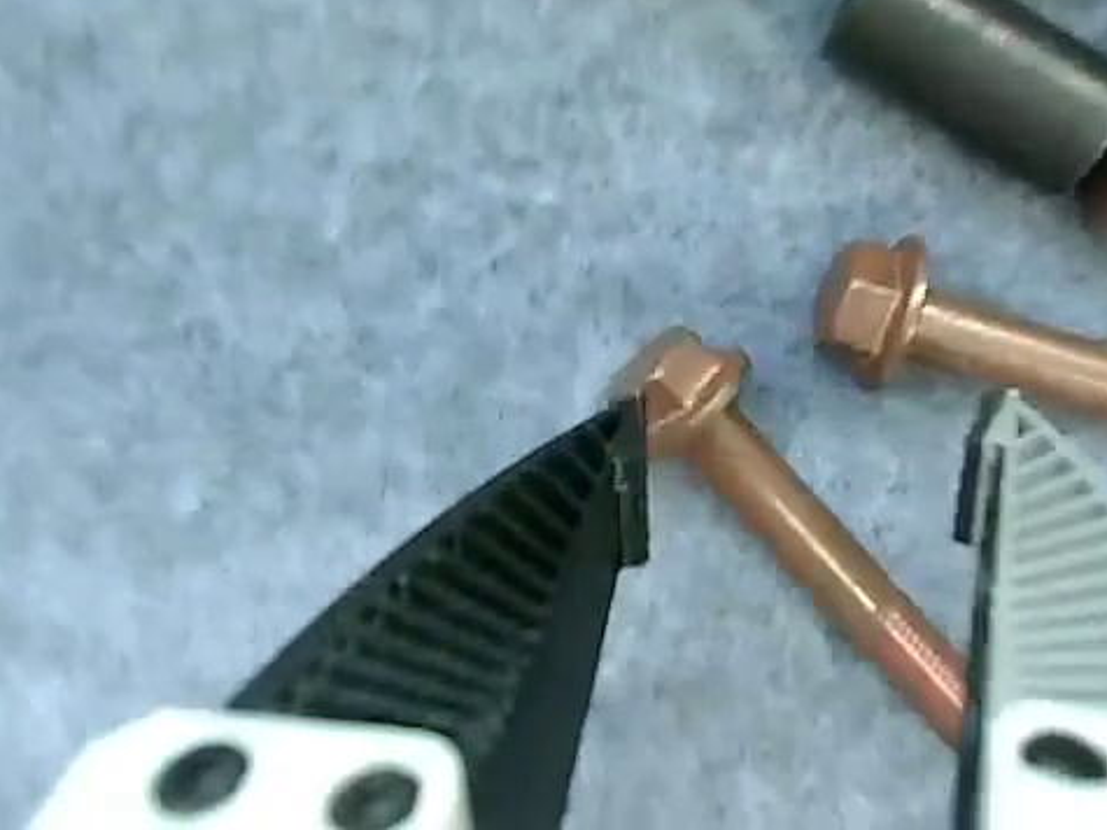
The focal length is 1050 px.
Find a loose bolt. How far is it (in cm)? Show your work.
Pixel: (777, 511)
Opposite edges: (649, 343), (942, 738)
Apparent span = √((942 - 649)² + (738 - 343)²) = 492 px
Actual span ≈ 7.0 cm
Distance = focal length × actual span / apparent span = 1050 × 7.0 / 492 = 14.9 cm
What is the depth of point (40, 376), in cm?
14.7
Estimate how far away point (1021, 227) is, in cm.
13.7
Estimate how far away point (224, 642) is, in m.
0.153
